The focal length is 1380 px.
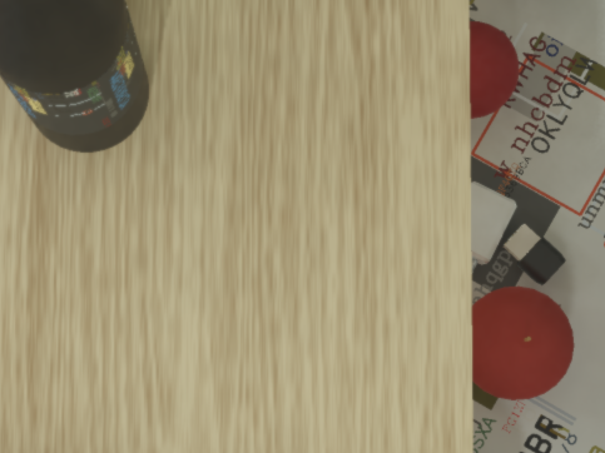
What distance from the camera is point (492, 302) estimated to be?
91.4cm

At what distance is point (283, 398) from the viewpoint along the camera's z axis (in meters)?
0.64

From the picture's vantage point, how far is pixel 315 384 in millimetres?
646

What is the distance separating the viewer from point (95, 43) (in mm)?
518

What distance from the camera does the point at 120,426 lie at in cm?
63.9

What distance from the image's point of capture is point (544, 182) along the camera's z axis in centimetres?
98.5

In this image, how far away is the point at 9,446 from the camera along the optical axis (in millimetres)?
636

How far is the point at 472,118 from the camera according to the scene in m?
0.96

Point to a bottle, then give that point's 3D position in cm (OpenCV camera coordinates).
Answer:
(54,26), at (-8.9, -7.2, 49.6)

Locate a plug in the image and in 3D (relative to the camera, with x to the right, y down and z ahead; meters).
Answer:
(534, 254), at (0.160, 0.020, 0.962)
